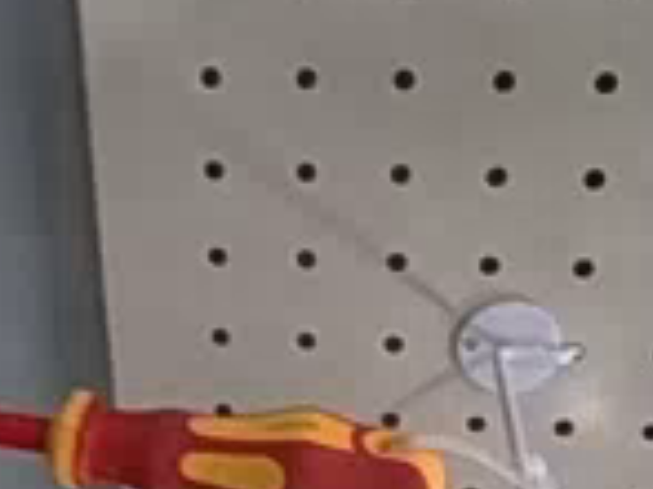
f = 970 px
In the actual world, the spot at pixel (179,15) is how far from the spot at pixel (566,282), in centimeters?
approx. 14.4 centimeters
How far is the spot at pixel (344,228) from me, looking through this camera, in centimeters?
approx. 30.5 centimeters
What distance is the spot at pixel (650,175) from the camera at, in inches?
approx. 11.5 inches
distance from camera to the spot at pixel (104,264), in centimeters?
approx. 31.5 centimeters
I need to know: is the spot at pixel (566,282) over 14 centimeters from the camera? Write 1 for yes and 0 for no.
1
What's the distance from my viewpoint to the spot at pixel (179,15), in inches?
approx. 11.2 inches
